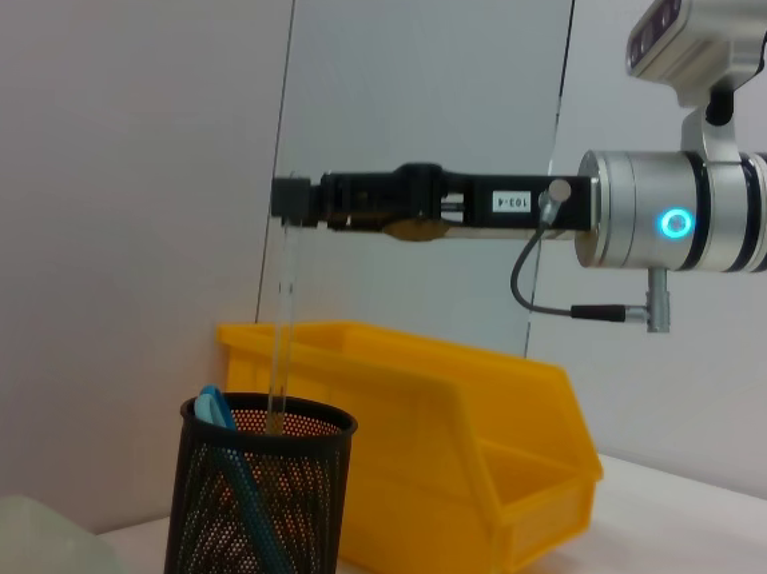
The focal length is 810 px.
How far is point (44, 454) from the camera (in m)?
0.447
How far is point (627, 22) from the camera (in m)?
0.847
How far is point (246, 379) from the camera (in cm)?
52.1
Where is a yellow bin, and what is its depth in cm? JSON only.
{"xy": [475, 471], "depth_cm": 41.1}
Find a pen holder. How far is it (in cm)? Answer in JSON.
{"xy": [258, 498], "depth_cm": 34.1}
